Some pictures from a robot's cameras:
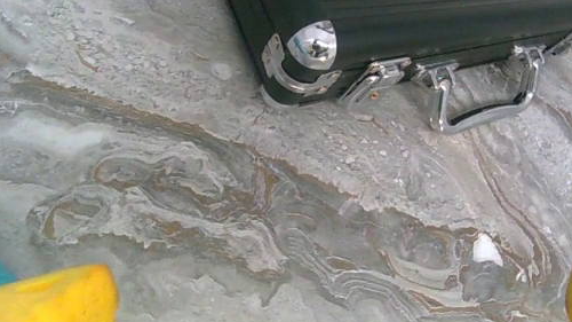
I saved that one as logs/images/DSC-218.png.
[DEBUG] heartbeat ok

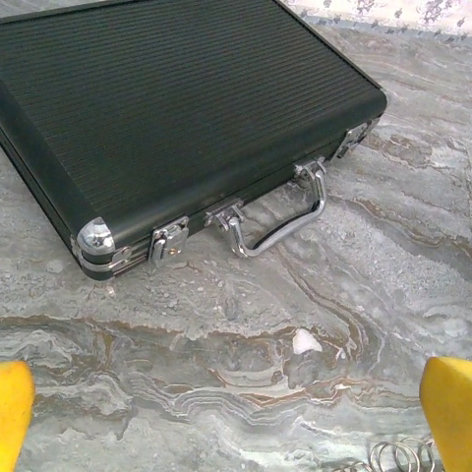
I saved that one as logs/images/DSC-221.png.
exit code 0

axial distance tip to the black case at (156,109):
20.8cm
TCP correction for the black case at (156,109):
Left 4.7cm; up 3.6cm
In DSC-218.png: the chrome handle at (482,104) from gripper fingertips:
24.6cm
